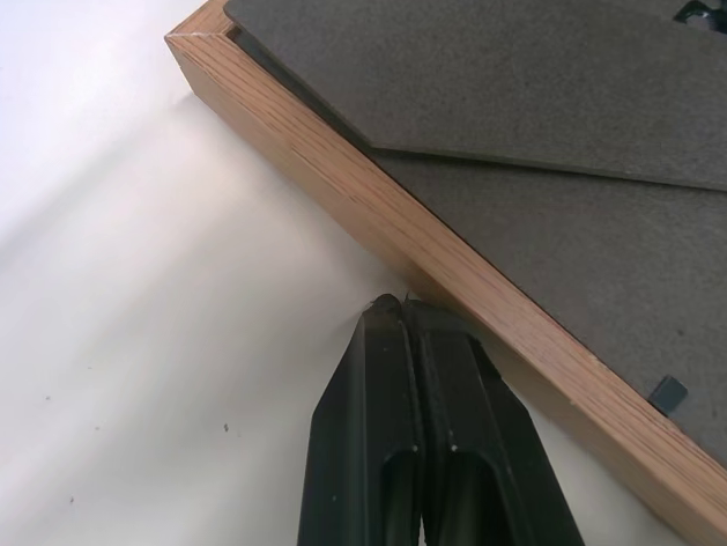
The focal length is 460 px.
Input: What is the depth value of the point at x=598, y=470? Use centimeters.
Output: 9.4
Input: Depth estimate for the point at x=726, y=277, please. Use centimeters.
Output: 8.7
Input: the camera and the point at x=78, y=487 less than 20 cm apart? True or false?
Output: true
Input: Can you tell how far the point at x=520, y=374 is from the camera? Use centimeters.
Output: 8.5
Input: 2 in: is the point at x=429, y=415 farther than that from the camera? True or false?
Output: true
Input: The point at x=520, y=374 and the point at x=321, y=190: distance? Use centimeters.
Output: 5.3
